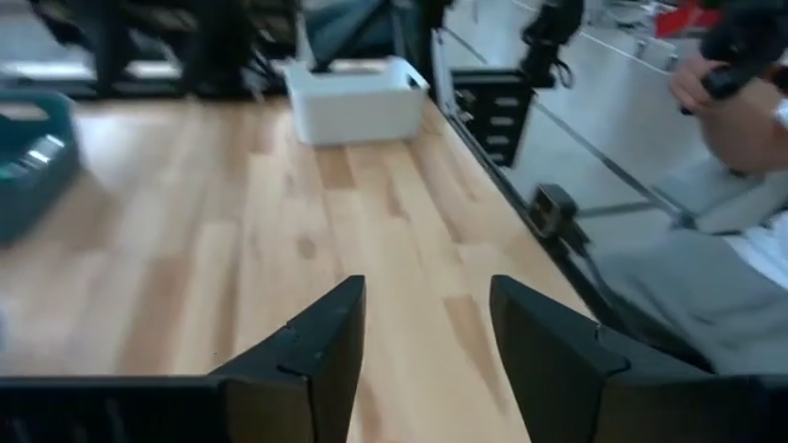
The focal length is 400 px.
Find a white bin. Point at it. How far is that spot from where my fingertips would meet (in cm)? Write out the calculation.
Where the fingertips would meet: pixel (433, 294), depth: about 11.0 cm
White bin: pixel (353, 105), depth: about 53.9 cm
Forward = object depth - fingertip depth = 53.9 - 11.0 = 42.9 cm
Right of the fingertips: about -6.8 cm
Down from the fingertips: about -18.1 cm
Distance = sqrt(forward^2 + right^2 + down^2) = sqrt(42.9^2 + (-6.8)^2 + (-18.1)^2) = 47.1 cm
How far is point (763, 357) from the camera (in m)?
0.496
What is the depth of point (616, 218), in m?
1.911
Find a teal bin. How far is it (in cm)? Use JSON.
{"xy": [40, 148], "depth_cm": 46.7}
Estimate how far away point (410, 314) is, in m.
0.354
